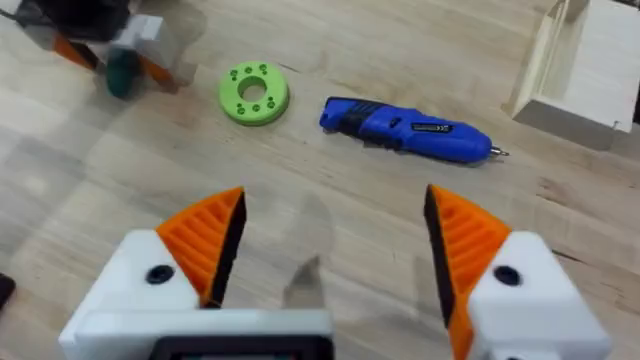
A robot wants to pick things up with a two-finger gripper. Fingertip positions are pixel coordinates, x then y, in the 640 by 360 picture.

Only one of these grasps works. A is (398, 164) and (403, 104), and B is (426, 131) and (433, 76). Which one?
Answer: A

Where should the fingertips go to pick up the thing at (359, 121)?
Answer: [[394, 161], [410, 106]]

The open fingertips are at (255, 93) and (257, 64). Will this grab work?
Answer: Yes

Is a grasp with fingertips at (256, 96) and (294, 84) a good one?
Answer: Yes

